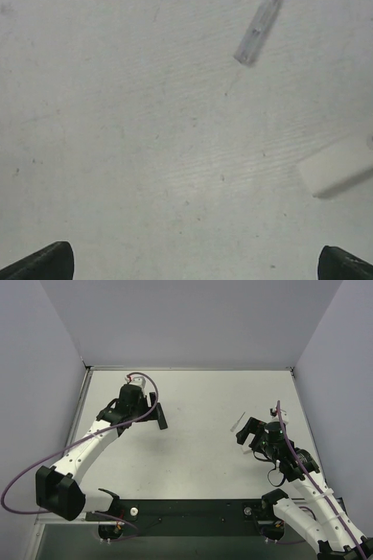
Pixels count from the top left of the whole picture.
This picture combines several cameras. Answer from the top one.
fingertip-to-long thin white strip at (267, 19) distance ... 240mm
